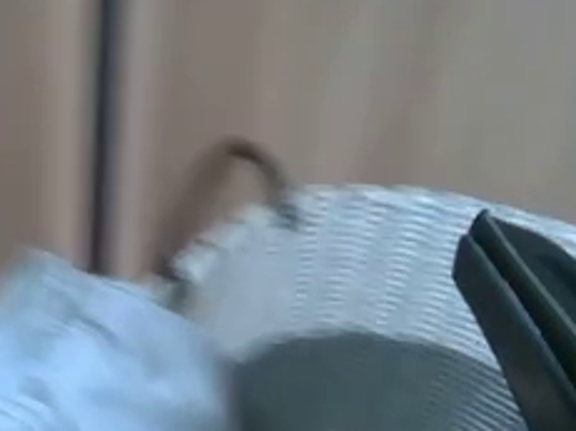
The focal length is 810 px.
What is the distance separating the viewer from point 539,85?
81.9 centimetres

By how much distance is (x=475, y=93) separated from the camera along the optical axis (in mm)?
813

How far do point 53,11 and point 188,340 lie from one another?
16.56 inches

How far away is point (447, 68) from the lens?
31.28 inches

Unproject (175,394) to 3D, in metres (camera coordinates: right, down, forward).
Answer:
(-0.060, 0.097, 0.426)

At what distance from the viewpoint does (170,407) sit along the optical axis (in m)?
0.422

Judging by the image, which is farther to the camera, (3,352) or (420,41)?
(420,41)

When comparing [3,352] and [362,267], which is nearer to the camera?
[3,352]

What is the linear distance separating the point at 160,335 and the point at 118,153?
40.6 centimetres

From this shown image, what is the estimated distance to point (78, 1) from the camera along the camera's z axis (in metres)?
0.731

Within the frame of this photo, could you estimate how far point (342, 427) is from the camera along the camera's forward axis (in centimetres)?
81.4

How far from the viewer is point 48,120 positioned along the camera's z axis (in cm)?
78.9

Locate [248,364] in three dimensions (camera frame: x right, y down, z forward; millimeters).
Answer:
(-35, 130, 699)

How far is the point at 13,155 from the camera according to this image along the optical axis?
795mm

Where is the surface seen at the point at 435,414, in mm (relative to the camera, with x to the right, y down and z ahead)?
(140, 196, 816)

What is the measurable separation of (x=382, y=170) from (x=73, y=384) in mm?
497

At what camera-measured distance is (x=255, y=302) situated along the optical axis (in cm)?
64.7

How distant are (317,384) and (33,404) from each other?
0.420m

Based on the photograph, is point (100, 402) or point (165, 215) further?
point (165, 215)

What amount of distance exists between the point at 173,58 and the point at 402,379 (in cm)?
37.5
